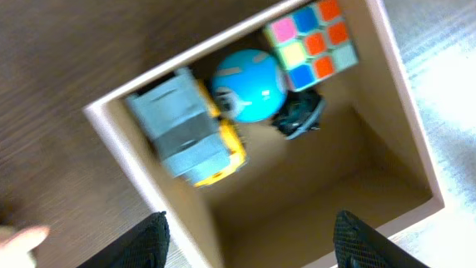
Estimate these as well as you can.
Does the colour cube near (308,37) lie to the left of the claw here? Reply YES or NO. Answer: NO
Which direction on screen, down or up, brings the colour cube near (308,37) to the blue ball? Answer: down
